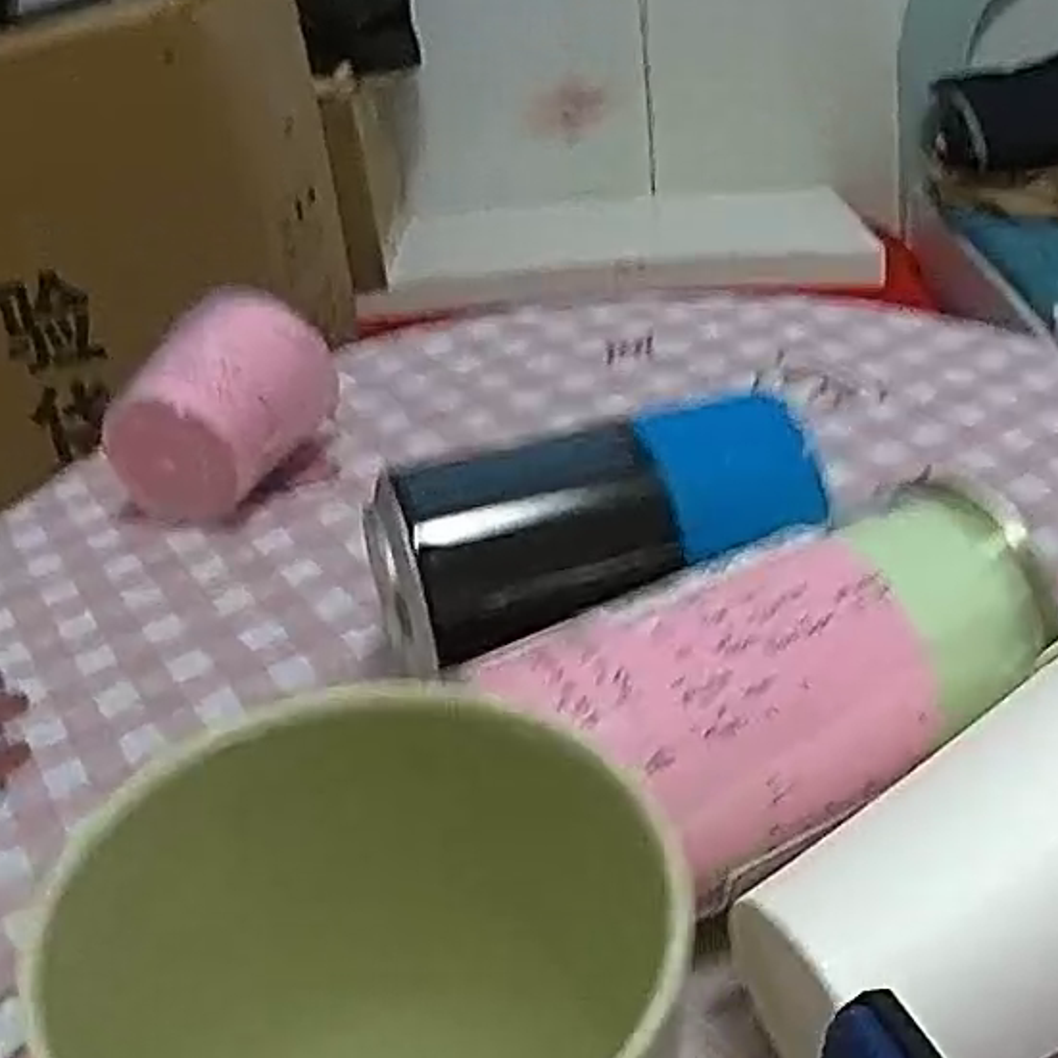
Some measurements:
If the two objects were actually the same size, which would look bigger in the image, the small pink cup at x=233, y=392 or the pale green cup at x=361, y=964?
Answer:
the pale green cup
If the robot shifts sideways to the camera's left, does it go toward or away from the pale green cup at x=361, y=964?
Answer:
toward
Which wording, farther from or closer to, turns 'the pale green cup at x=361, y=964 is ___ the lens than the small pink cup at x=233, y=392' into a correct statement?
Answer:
closer to
